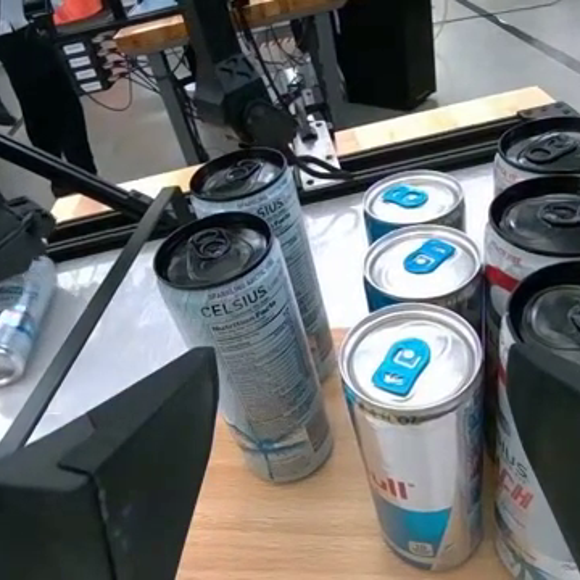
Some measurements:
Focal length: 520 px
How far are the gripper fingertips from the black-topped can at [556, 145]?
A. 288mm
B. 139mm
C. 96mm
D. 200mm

D

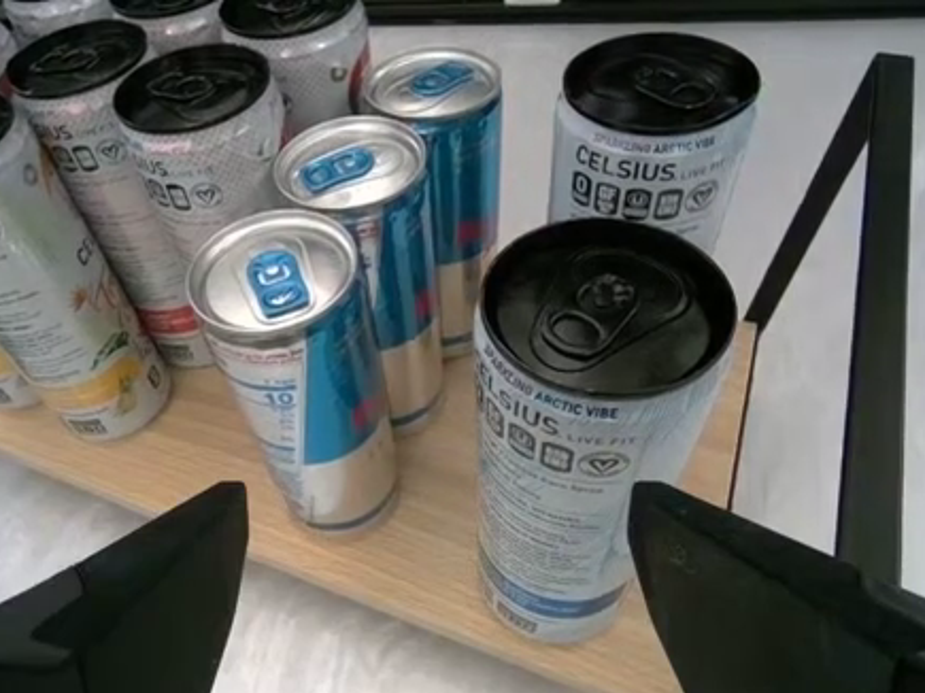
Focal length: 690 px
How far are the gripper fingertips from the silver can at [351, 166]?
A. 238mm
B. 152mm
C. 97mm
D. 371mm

B

